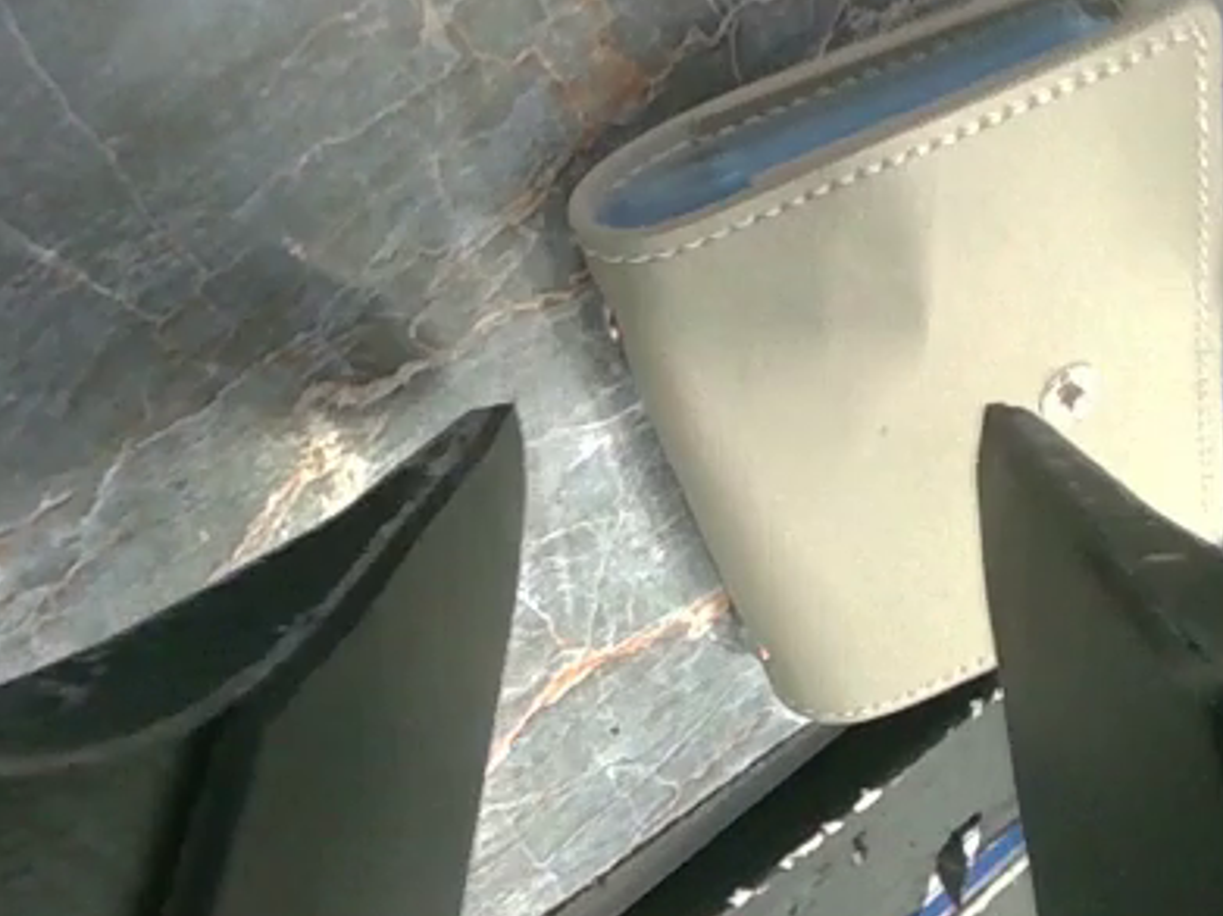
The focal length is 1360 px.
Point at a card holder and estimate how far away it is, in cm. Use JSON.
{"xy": [905, 245], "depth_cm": 15.3}
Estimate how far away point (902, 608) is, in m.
0.186
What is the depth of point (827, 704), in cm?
19.7
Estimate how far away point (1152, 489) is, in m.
0.187
